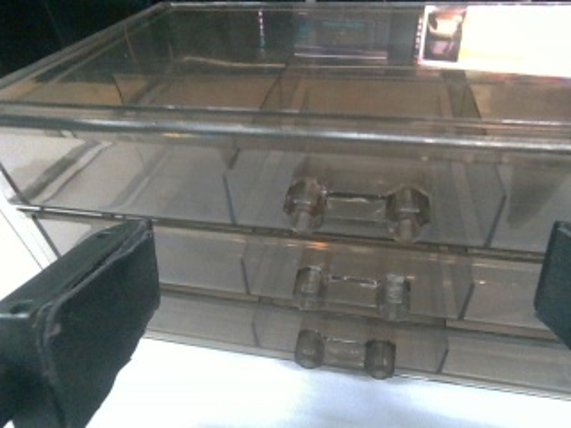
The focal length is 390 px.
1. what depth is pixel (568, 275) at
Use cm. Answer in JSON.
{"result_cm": 8}
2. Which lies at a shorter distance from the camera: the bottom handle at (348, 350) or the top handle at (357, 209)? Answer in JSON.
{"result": "top handle"}
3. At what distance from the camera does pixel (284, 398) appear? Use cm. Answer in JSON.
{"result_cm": 15}
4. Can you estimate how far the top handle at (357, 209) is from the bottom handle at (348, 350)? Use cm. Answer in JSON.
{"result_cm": 7}
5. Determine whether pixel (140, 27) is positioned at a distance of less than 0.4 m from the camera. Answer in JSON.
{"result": true}
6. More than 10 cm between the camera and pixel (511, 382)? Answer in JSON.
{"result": true}
